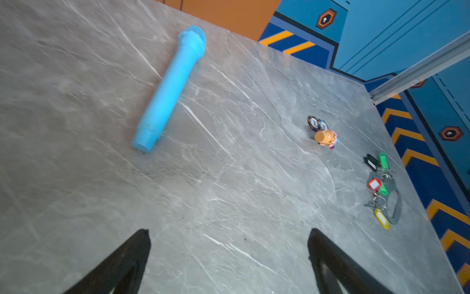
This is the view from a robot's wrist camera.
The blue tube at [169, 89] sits 21.4 centimeters from the gripper's fingertips.
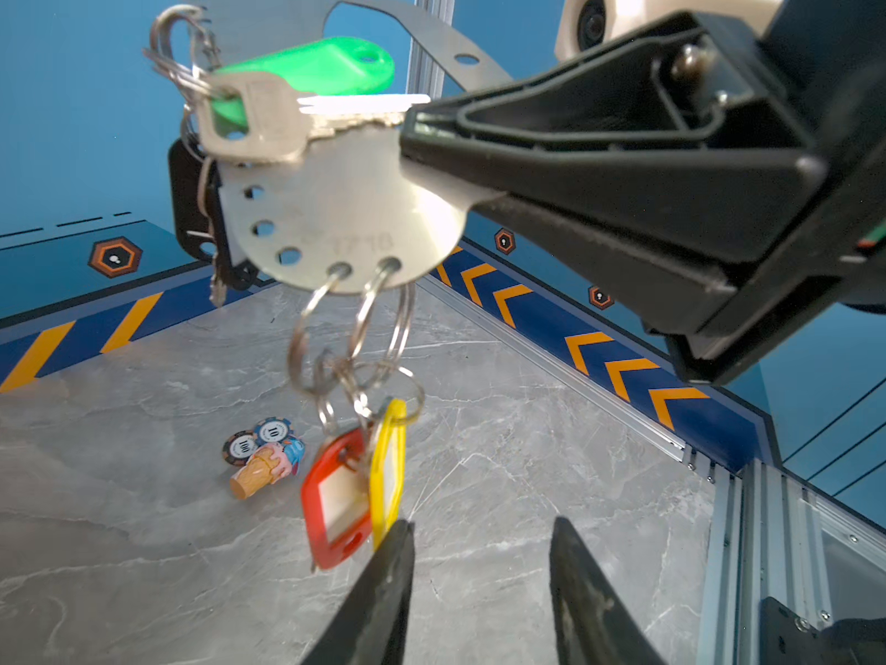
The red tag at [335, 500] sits 3.7 centimeters from the gripper's fingertips.
